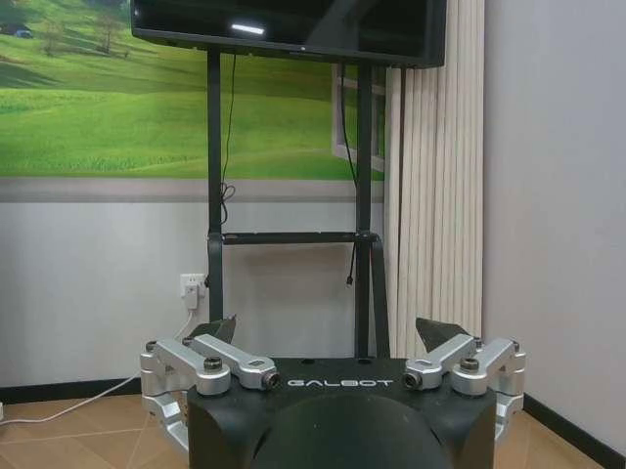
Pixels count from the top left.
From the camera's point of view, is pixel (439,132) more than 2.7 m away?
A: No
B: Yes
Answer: A
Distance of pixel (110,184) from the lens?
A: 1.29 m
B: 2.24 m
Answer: A
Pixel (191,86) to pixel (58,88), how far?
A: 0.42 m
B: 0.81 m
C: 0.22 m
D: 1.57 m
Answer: A
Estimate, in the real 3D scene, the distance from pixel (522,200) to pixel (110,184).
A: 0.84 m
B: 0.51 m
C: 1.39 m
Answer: C
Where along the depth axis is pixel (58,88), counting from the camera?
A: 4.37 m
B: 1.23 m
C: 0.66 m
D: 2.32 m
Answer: B
